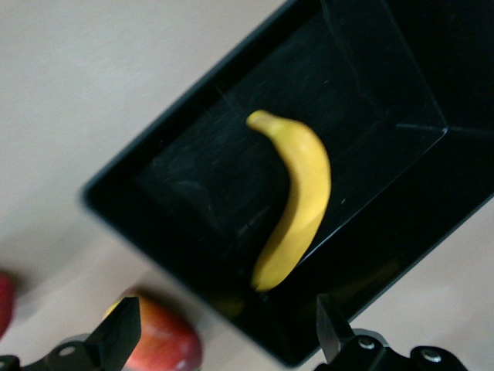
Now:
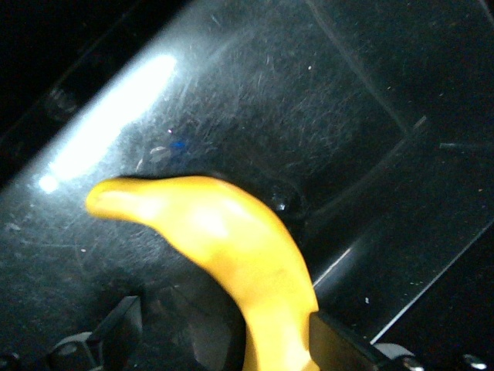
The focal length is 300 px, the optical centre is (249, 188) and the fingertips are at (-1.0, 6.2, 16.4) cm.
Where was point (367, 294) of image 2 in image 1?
[346, 196]
